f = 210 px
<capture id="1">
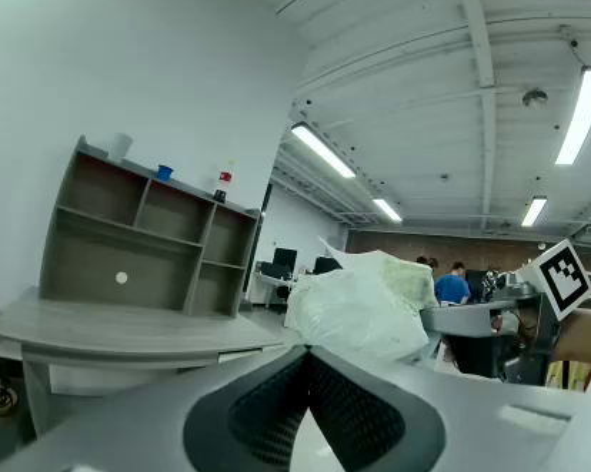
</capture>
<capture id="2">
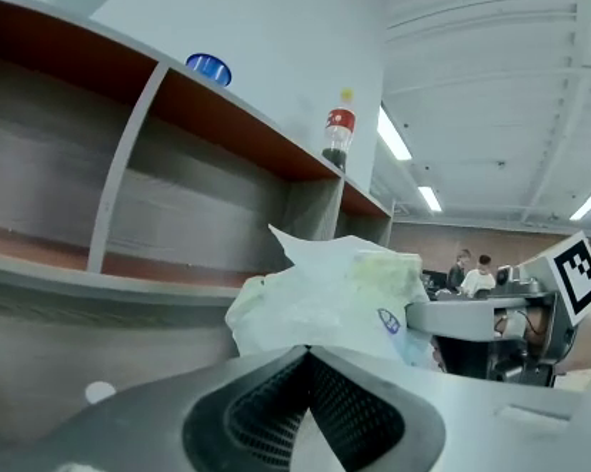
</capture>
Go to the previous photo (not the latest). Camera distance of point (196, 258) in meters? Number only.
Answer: 0.98
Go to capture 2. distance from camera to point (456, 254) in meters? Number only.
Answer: 4.27
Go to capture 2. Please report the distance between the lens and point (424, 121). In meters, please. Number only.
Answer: 2.16
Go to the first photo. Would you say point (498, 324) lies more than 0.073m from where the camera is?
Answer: Yes
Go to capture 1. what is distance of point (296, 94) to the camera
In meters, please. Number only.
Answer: 2.30
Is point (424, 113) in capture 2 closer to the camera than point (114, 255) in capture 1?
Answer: No
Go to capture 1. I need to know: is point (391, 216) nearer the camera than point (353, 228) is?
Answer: Yes
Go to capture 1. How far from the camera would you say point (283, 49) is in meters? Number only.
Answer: 1.36
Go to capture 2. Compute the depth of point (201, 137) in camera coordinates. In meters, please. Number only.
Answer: 0.32
